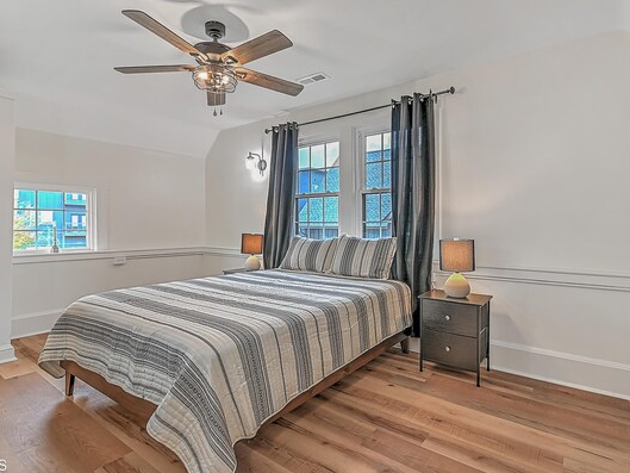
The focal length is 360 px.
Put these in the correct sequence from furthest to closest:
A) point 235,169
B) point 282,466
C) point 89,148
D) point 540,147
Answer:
1. point 235,169
2. point 89,148
3. point 540,147
4. point 282,466

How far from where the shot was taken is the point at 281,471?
1762 millimetres

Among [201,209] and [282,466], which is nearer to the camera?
[282,466]

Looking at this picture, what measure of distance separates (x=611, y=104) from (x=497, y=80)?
0.83 m

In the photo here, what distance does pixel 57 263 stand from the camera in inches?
161

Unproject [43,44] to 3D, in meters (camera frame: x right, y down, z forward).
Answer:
(-2.02, -1.43, 2.75)

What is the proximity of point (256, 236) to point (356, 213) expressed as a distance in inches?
52.1

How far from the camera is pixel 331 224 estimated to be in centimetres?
414

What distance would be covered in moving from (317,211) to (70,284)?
9.61ft

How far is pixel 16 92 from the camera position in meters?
3.50

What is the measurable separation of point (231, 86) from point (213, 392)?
1.95 m

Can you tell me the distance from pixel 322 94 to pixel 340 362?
2764 millimetres

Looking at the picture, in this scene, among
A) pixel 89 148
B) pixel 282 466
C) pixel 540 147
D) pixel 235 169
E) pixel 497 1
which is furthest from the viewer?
pixel 235 169

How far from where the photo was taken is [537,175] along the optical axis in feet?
9.14

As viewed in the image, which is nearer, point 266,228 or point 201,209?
point 266,228

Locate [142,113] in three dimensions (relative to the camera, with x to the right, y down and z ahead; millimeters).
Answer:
(-2038, -1453, 4334)

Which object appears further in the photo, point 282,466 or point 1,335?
point 1,335

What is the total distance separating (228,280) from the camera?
10.5ft

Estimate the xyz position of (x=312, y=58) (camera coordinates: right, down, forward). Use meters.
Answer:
(-0.02, -1.47, 2.99)

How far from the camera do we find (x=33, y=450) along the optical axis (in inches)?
76.3

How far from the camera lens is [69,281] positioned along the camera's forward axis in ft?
13.7

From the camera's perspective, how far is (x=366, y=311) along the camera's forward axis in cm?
262

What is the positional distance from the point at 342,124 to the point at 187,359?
3.05 meters
